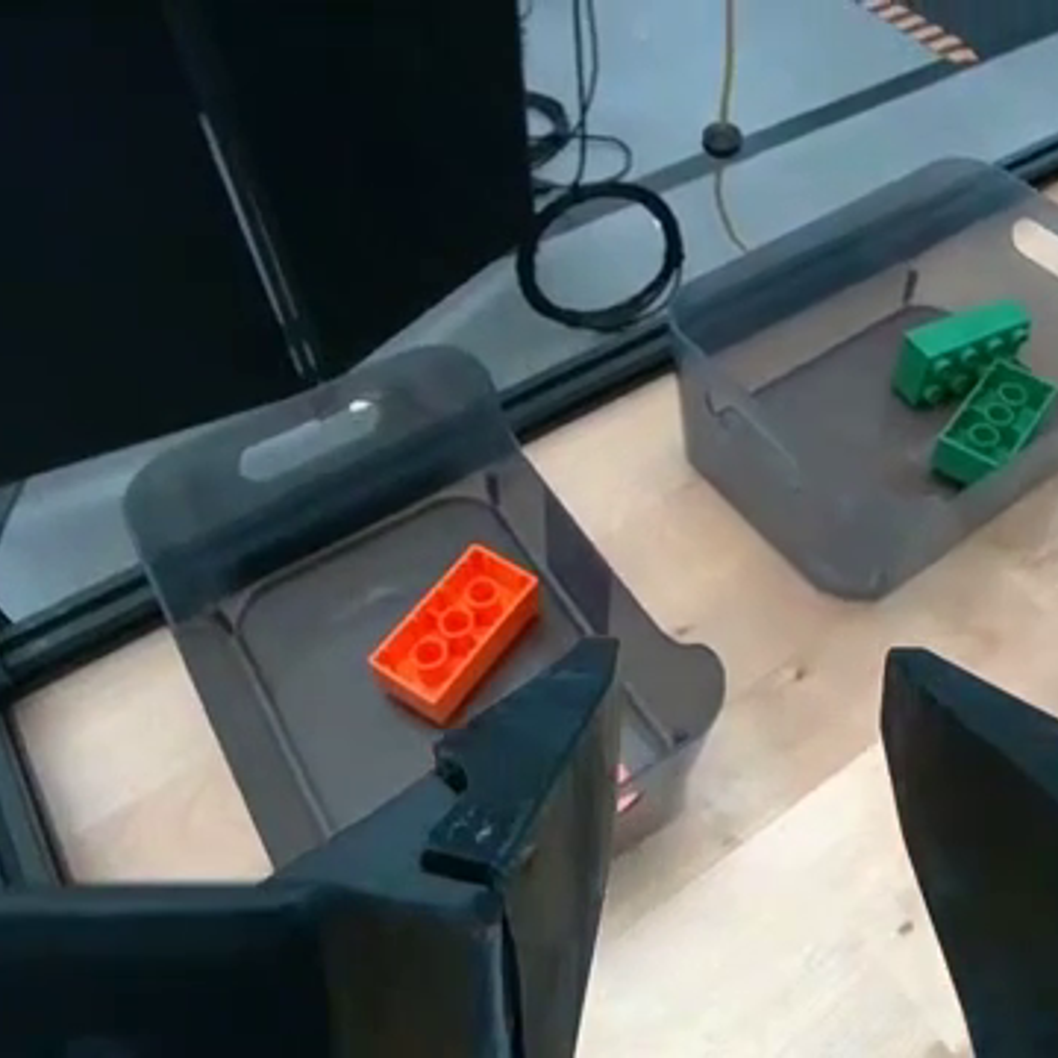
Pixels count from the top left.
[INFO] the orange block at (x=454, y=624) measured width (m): 0.039
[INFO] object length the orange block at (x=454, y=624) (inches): 2.7
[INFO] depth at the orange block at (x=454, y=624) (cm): 36.9
